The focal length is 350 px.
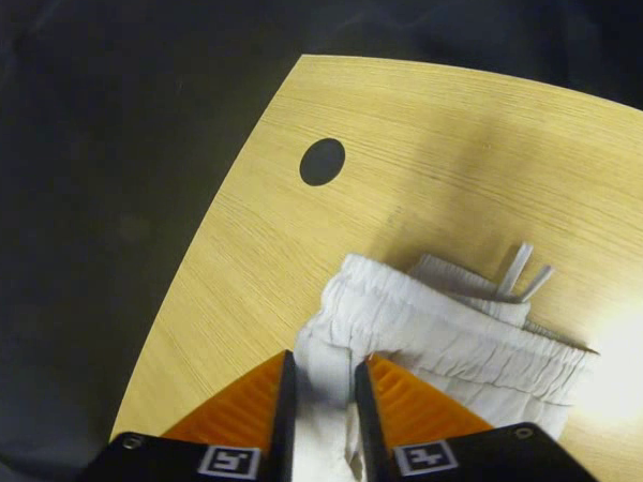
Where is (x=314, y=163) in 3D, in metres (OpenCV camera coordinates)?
(-0.007, -0.090, 0.343)

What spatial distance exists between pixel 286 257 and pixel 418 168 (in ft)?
0.509

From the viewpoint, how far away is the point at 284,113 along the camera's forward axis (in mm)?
396

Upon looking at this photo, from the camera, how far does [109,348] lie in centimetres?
41.0

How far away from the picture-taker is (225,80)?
1.145 ft

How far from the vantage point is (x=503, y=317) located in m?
0.188

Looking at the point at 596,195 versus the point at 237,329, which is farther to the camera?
the point at 237,329

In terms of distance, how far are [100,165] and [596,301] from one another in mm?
446

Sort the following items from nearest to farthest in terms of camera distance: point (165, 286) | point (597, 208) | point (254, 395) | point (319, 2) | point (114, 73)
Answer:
point (254, 395)
point (597, 208)
point (114, 73)
point (319, 2)
point (165, 286)

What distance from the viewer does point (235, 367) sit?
0.332 m

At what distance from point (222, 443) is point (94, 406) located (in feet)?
1.879

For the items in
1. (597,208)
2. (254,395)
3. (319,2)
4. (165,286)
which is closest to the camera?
(254,395)

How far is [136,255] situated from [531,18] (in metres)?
0.691

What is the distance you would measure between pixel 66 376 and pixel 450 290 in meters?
0.520

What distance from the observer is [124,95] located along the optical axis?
269 millimetres

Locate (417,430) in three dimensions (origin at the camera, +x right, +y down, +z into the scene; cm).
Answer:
(2.7, 6.0, 7.9)

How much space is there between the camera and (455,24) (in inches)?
15.18

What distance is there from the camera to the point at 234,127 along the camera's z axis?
395mm

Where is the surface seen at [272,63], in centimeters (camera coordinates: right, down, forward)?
(-6.2, -25.7, 38.2)

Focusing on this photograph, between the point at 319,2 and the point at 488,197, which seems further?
the point at 319,2

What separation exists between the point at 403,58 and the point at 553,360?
0.490m

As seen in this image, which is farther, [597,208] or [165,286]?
[165,286]

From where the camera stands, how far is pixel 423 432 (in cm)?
7.8
